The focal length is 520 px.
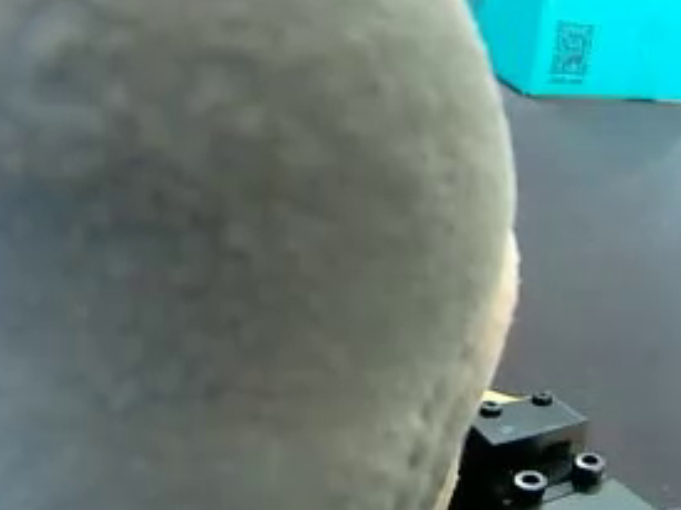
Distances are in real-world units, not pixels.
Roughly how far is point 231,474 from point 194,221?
2.2cm

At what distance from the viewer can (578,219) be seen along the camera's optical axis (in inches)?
9.15

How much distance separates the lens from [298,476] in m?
0.045

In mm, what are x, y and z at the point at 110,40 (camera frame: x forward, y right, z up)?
(31, -16, 15)

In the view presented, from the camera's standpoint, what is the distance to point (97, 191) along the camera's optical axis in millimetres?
34

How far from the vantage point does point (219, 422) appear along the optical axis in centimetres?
4.1

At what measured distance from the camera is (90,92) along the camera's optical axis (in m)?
0.032

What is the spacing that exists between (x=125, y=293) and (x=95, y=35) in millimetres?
19

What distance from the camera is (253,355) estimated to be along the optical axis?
0.040 m

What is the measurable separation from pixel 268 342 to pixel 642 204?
0.901 ft

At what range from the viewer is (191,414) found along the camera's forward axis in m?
0.040

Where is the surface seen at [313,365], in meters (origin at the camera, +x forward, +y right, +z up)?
(0.043, -0.002, -0.009)

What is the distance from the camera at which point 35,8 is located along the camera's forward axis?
2.9cm

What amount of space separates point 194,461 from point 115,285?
17 millimetres

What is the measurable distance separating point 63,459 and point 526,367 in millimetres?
146

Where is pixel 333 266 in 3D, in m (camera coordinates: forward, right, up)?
(0.041, -0.001, -0.001)

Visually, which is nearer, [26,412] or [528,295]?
[26,412]

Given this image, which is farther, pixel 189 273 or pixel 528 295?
pixel 528 295

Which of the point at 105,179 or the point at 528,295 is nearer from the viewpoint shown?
the point at 105,179

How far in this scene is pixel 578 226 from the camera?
0.227 m
